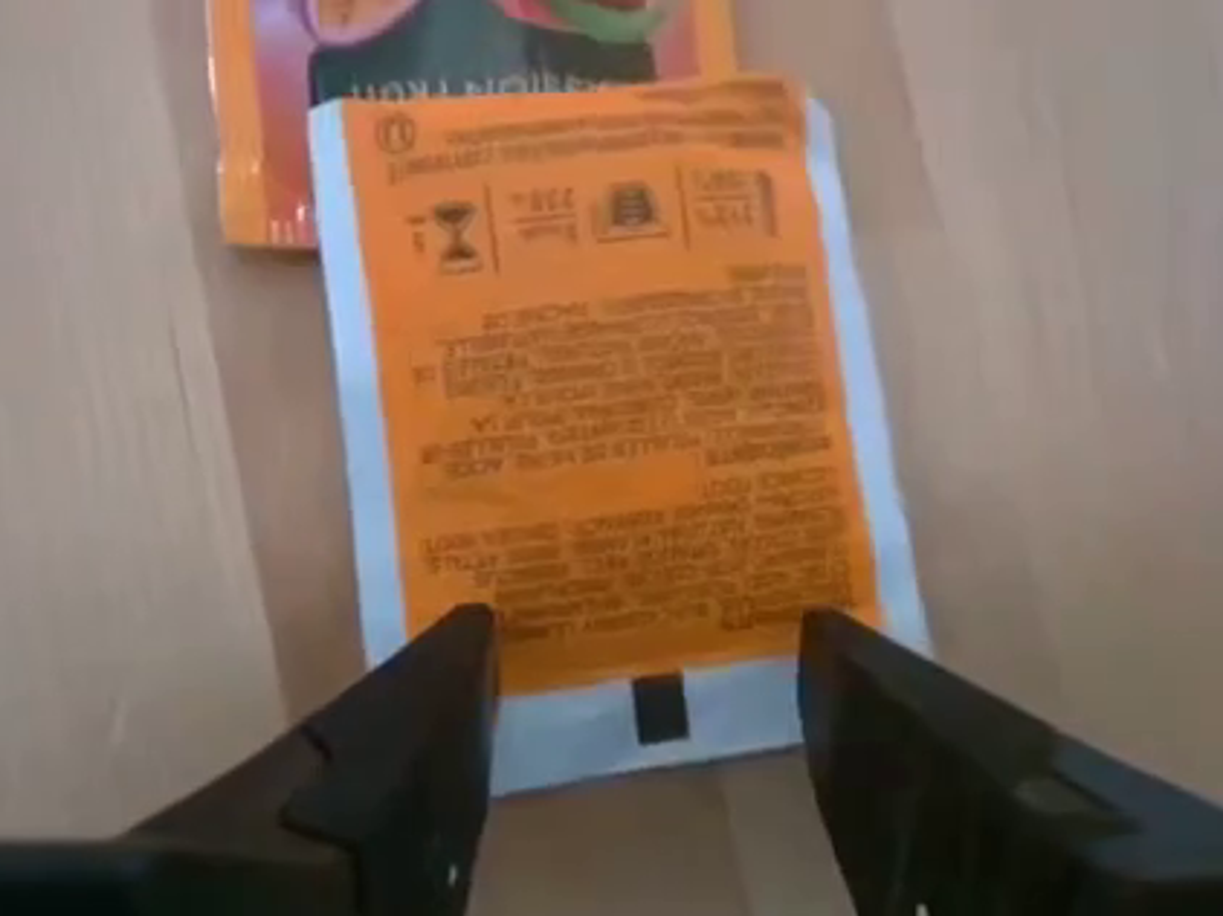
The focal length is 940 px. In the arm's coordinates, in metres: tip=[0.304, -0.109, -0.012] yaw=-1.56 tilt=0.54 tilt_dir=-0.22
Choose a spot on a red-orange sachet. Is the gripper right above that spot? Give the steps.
Red-orange sachet: at (468, 62)
Spot straight below the gripper: (643, 674)
Gap right in the picture ≈ -0.022 m
Gap up in the picture ≈ 0.072 m
Picture right, in the arm's axes = (cos(yaw), sin(yaw)) = (cos(-1.56), sin(-1.56)) = (0.011, -1.000)
Picture up, in the arm's axes = (-sin(yaw), cos(yaw)) = (1.000, 0.011)
Move = gap right × picture right + gap up × picture up = -0.022 × (0.011, -1.000) + 0.072 × (1.000, 0.011) = (0.072, 0.023) m
Target = tip + move = (0.304, -0.109) + (0.072, 0.023) = (0.376, -0.086) m
Length of the move = √(0.072² + 0.023²) = 0.076 m
Lined up (within 0.02 m)? 0.076 ≥ 0.02, so no
